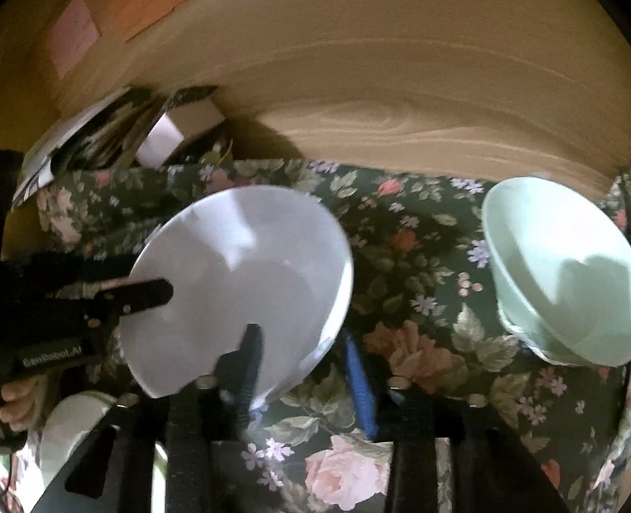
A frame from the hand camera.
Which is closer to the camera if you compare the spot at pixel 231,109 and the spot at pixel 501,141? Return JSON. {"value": "spot at pixel 501,141"}
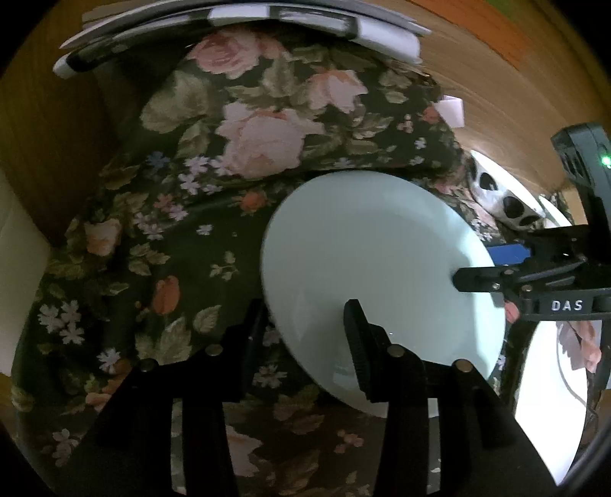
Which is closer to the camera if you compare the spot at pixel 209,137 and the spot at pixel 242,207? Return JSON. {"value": "spot at pixel 209,137"}
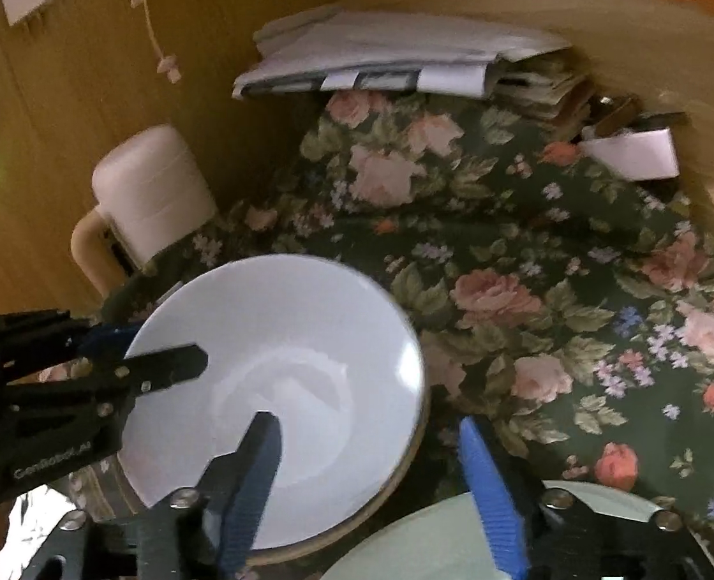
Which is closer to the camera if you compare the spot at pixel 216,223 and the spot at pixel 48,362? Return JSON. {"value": "spot at pixel 48,362"}
